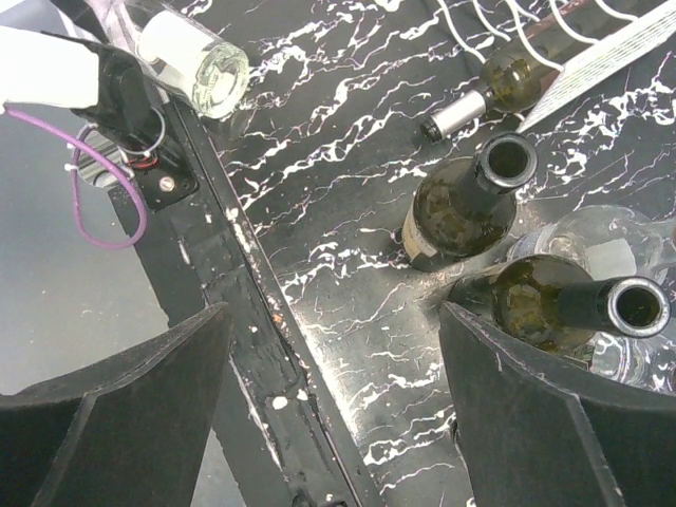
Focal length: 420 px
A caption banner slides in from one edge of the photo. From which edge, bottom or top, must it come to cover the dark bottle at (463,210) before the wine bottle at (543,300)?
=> Top.
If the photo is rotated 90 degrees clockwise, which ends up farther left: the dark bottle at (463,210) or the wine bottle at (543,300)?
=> The wine bottle.
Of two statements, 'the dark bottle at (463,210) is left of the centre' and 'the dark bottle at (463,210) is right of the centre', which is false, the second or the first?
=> The first.
